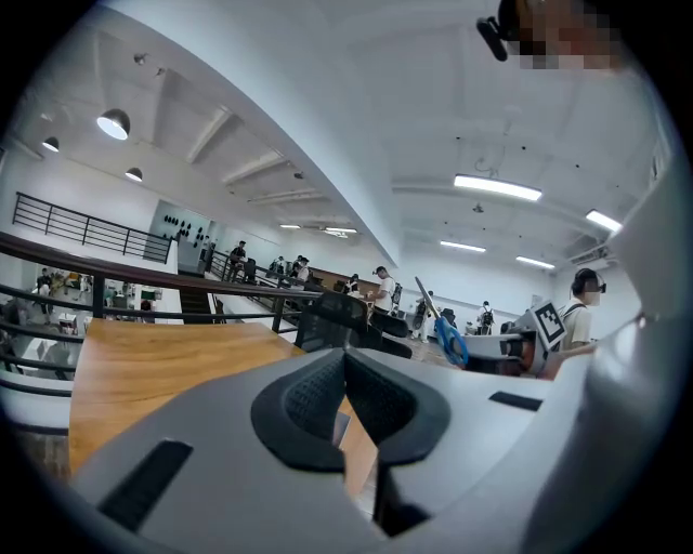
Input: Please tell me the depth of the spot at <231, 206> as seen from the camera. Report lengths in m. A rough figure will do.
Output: roughly 4.9 m
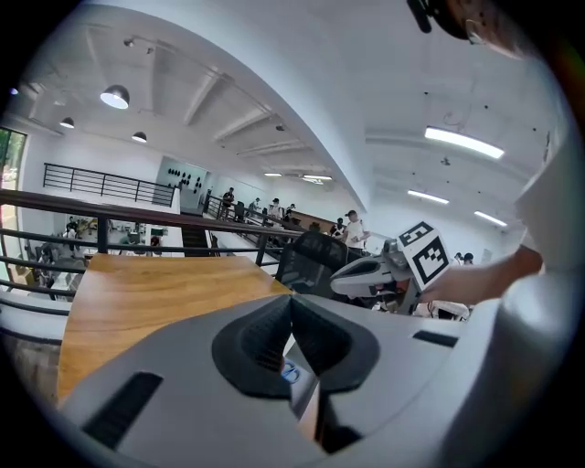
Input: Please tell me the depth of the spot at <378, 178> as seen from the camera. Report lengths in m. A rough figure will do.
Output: roughly 4.3 m
